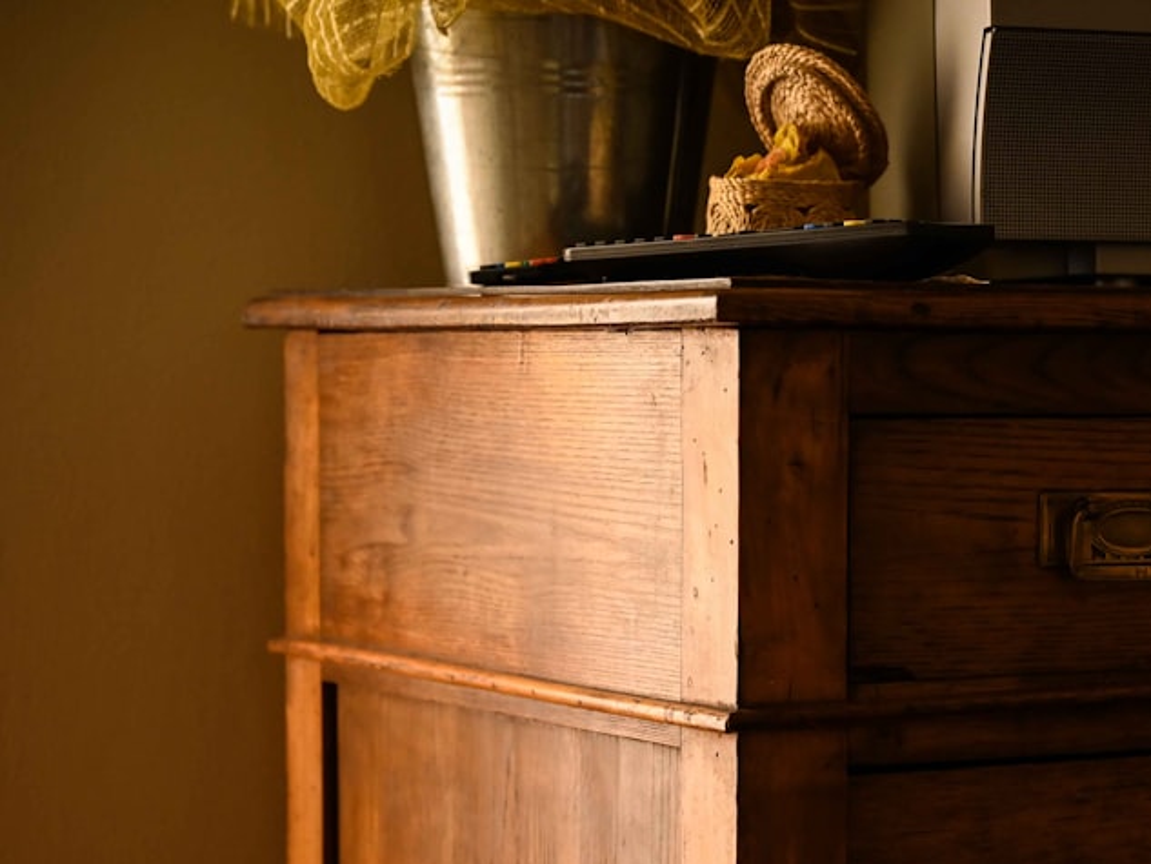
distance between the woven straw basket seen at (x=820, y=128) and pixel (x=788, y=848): 39 centimetres.
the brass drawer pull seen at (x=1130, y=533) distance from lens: 159 centimetres.
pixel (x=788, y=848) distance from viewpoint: 152 centimetres.
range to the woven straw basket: 172 centimetres.
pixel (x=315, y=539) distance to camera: 182 centimetres.
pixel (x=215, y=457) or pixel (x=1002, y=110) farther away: Pixel (x=215, y=457).
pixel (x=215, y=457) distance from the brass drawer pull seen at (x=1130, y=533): 63 centimetres.
